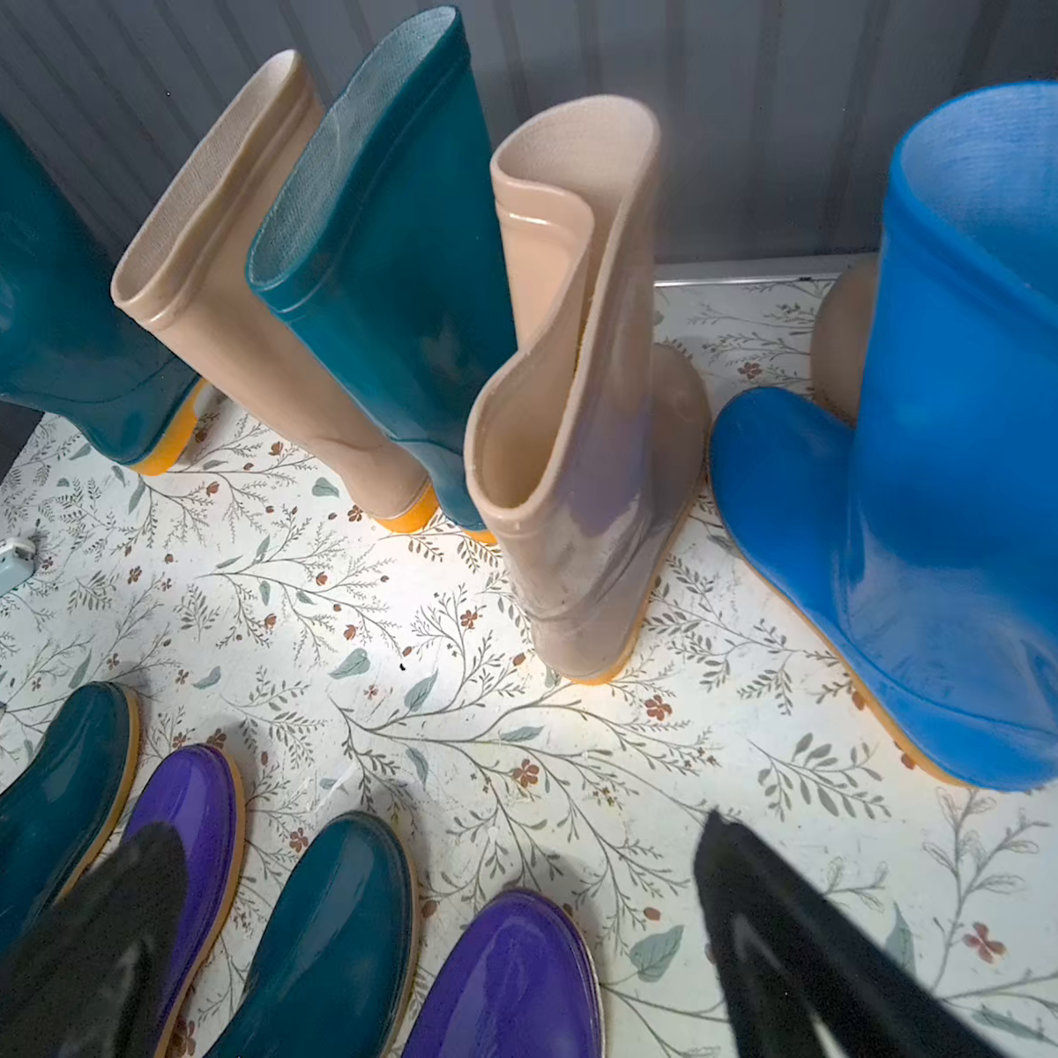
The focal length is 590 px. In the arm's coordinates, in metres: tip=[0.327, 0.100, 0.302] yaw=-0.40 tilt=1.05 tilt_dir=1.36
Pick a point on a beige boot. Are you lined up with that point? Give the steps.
Beige boot: pixel (590, 420)
Where the gripper would land if lowered straight down: (616, 902)
Error right in the image ~ 0.030 m (as if seen from straight overhead; perspective puts the point's pixel left of the landing spot)
Error up in the image ~ 0.105 m
Image right, in the arm's axes = (cos(yaw), sin(yaw)) = (cos(-0.40), sin(-0.40)) = (0.921, -0.389)
Image up, in the arm's axes = (-sin(yaw), cos(yaw)) = (0.389, 0.921)
Move = error right * image right + error up * image up = 0.030 * (0.921, -0.389) + 0.105 * (0.389, 0.921) = (0.068, 0.085) m
New position = tip + move = (0.327, 0.100) + (0.068, 0.085) = (0.395, 0.185) m
Distance to move = sqrt(0.068**2 + 0.085**2) = 0.109 m
Lined up (within 0.02 m)? 0.109 >= 0.02, so no
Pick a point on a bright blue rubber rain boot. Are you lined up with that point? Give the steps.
Bright blue rubber rain boot: pixel (1048, 553)
Where the gripper would land if lowered straight down: (616, 902)
Error right in the image ~ 0.143 m
Error up in the image ~ 0.071 m
Image right, in the arm's axes = (cos(yaw), sin(yaw)) = (cos(-0.40), sin(-0.40)) = (0.921, -0.389)
Image up, in the arm's axes = (-sin(yaw), cos(yaw)) = (0.389, 0.921)
Move = error right * image right + error up * image up = 0.143 * (0.921, -0.389) + 0.071 * (0.389, 0.921) = (0.159, 0.010) m
New position = tip + move = (0.327, 0.100) + (0.159, 0.010) = (0.486, 0.110) m
Distance to move = sqrt(0.159**2 + 0.010**2) = 0.159 m
Lined up (within 0.02 m)? 0.159 >= 0.02, so no
